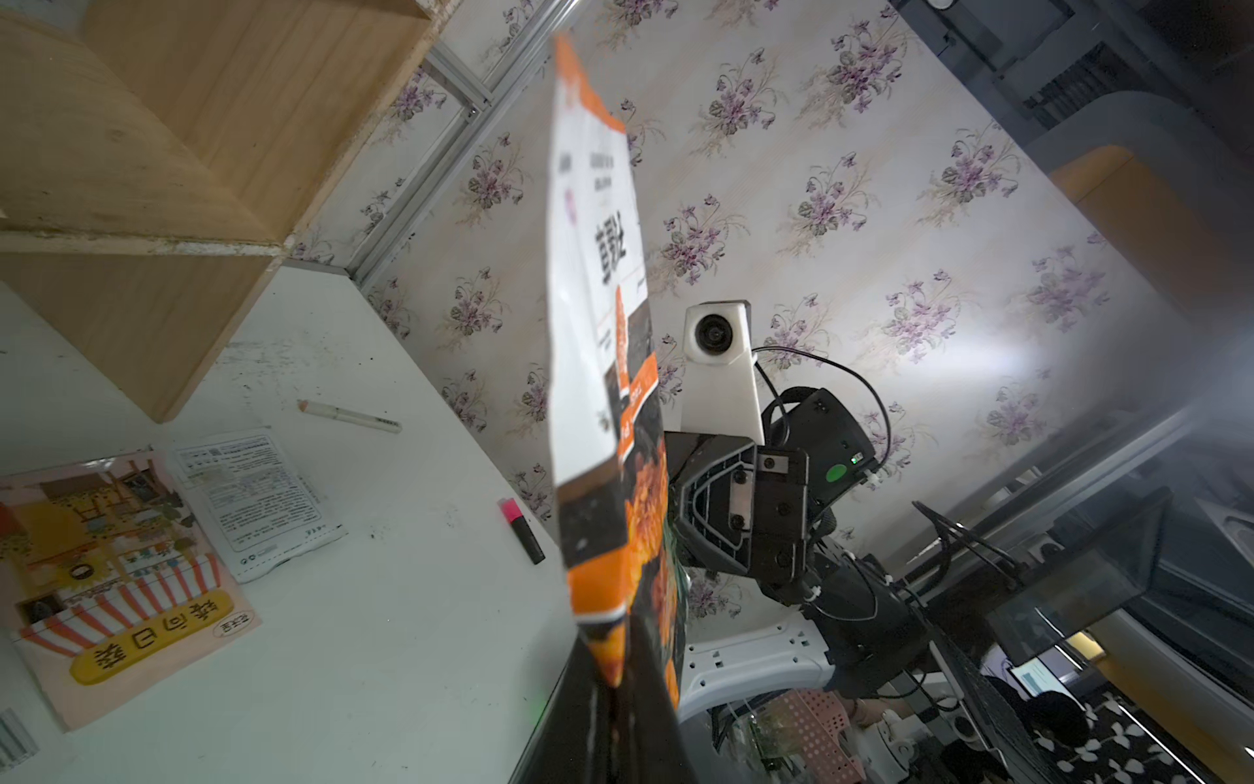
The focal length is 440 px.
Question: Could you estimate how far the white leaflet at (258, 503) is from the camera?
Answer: approx. 42.5 centimetres

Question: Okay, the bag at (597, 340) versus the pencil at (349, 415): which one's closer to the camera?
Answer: the bag

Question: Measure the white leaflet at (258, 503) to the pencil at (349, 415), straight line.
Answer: approx. 17.1 centimetres

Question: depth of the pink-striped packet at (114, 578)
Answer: approx. 31.7 centimetres

